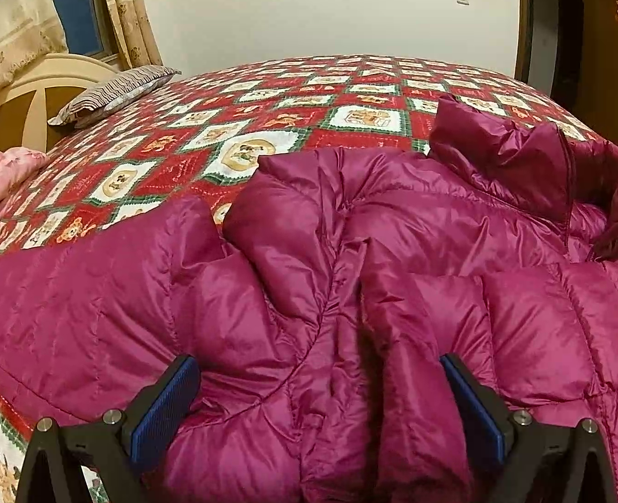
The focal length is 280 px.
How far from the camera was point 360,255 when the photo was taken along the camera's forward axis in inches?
4.72

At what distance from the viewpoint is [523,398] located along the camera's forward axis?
0.072m

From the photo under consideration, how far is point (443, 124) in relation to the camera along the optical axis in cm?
16.9

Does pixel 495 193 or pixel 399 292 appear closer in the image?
pixel 399 292

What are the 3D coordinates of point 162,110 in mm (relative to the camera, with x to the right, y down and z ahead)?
(-327, -322, 517)

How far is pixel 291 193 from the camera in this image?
135 millimetres

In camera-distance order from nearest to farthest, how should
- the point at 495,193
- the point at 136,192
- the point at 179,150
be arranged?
the point at 495,193, the point at 136,192, the point at 179,150

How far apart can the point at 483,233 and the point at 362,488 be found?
5.10 inches

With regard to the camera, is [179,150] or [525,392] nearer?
[525,392]

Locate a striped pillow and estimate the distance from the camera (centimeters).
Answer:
[115, 91], 81.1 centimeters

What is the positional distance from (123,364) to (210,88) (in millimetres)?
677

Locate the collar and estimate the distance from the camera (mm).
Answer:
(542,169), 123 mm

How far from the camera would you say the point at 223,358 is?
9.0 centimetres

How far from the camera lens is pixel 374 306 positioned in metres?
0.097

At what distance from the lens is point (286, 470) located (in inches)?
2.74

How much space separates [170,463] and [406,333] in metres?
0.095

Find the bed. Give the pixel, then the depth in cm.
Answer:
(267,110), 34.7 cm

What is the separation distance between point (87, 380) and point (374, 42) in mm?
1971

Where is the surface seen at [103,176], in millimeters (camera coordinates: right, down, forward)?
(-278, -108, 300)

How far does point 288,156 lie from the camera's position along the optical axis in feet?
0.503
